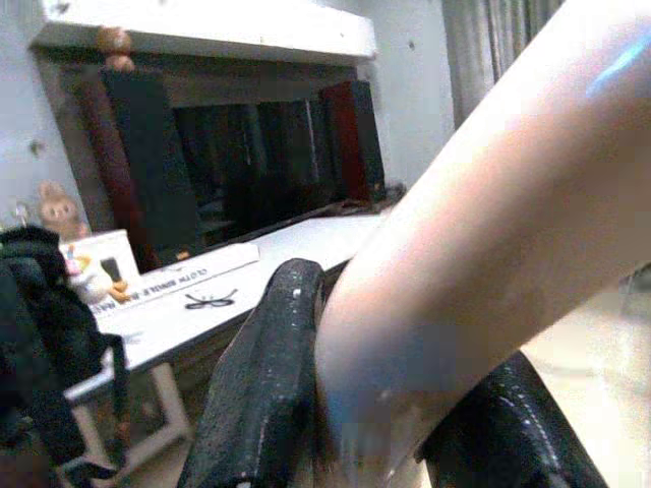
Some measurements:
(1) does the spot at pixel [523, 128] sit closer to the lens than the spot at pixel [13, 310] does
Write 1 for yes and 0 for no.
Solution: 1
(2) Pick the nearer of the spot at pixel [180, 310] and the spot at pixel [34, 277].
Solution: spot at pixel [34, 277]
(3) Based on this photo, what's the distance between the spot at pixel [8, 333] and the spot at pixel [34, 277]? [mm] Number only.
Solution: 83
(4) How much more depth does the spot at pixel [8, 333] have than the spot at pixel [223, 364]? [mm] Number only.
Solution: 456
